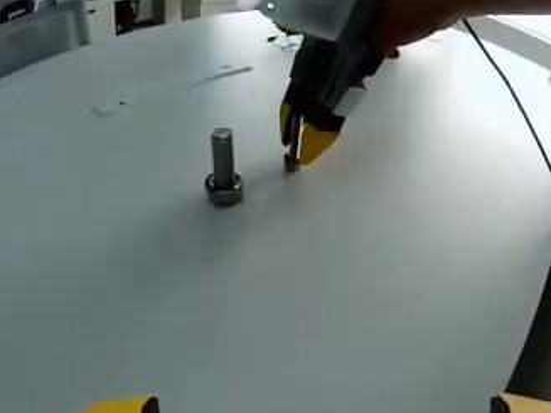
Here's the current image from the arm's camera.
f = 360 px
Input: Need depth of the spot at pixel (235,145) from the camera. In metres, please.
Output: 0.402
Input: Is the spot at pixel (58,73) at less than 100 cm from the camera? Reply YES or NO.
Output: YES
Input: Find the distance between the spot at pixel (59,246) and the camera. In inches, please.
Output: 10.7
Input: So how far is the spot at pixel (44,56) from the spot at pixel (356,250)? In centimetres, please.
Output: 105.4
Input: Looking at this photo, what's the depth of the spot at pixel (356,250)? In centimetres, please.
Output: 28.1
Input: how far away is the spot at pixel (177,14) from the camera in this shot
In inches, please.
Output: 97.4
